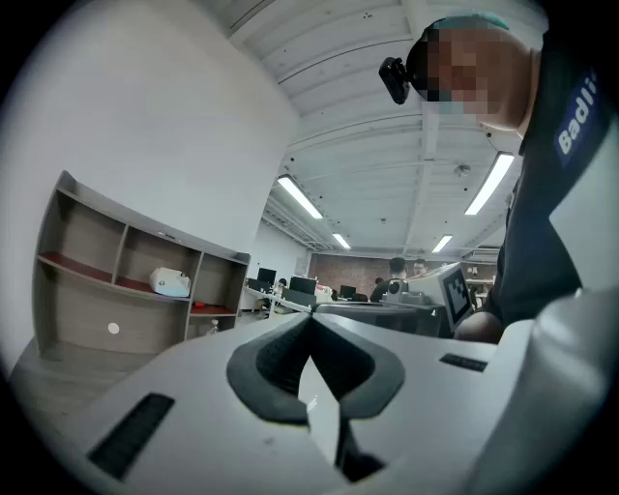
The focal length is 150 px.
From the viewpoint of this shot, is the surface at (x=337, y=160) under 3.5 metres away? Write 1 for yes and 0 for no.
1
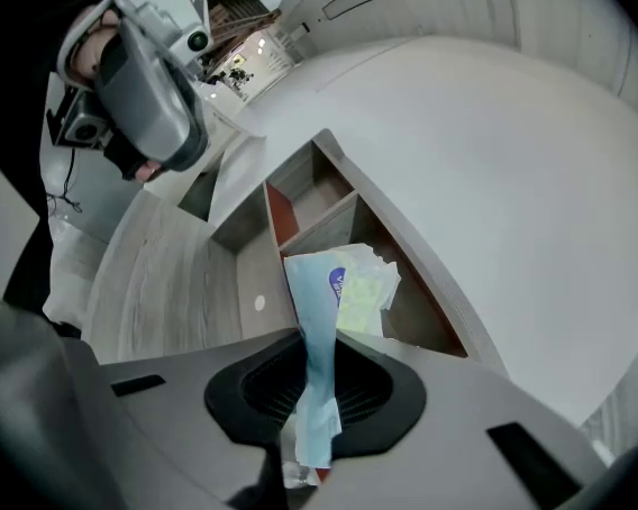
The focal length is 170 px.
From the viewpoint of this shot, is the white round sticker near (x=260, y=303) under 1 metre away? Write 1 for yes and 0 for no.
1
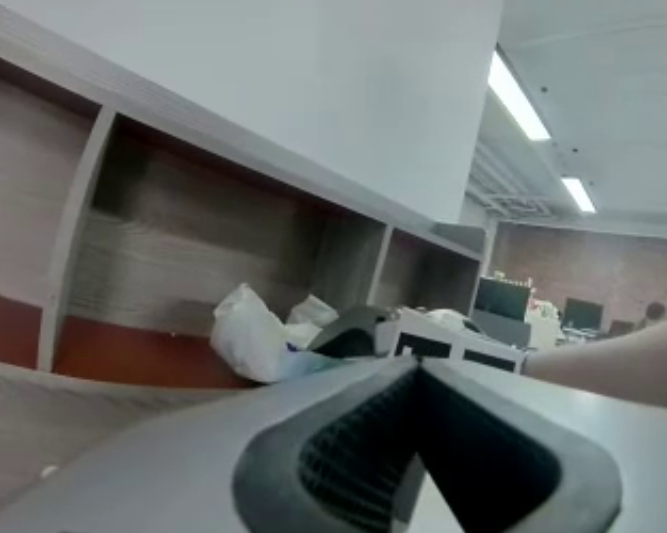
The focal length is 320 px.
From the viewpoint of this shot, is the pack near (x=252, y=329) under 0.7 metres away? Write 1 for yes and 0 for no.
1
